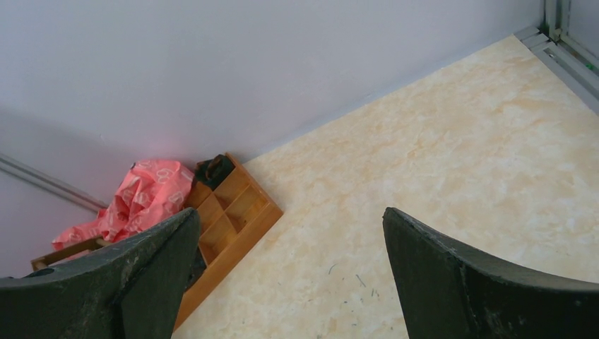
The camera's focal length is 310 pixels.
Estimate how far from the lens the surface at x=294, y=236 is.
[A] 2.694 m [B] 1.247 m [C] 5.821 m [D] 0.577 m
[D]

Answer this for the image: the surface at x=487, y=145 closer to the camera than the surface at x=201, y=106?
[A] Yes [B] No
[A]

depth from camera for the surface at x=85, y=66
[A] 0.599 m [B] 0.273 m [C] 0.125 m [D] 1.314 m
[A]

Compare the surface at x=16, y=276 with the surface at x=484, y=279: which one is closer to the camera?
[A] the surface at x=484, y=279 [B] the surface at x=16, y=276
[A]

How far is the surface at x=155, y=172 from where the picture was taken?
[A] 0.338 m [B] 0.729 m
[B]

